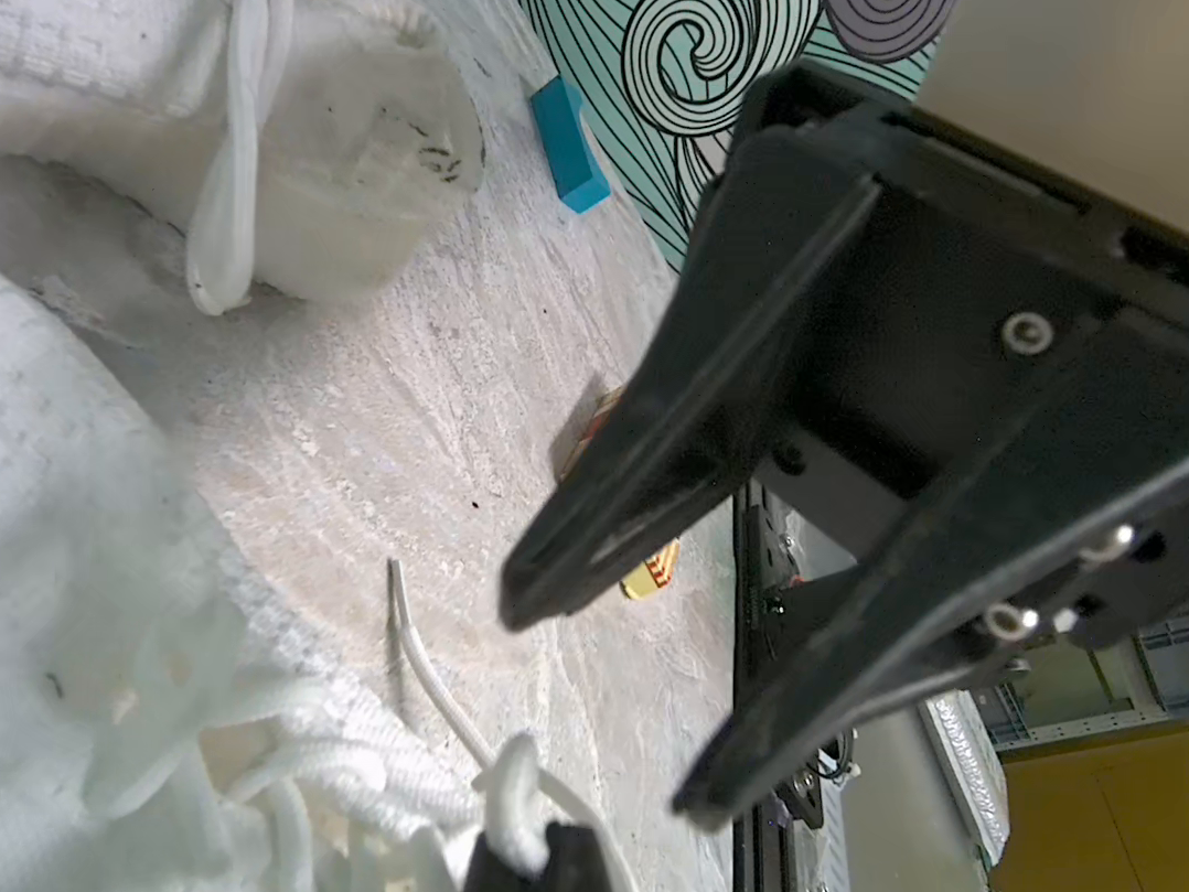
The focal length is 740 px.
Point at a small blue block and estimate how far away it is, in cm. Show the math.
Pixel: (581, 180)
Edge pixels: (550, 82), (589, 208)
Size in pixels = sqrt((589 - 550)^2 + (208 - 82)^2) = 132 px
Real size ≈ 8.1 cm
Distance = focal length * real size / size in pixels = 740 * 8.1 / 132 = 45.4 cm
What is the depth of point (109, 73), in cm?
14.4
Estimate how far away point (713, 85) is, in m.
0.613
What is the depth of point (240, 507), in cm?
18.8
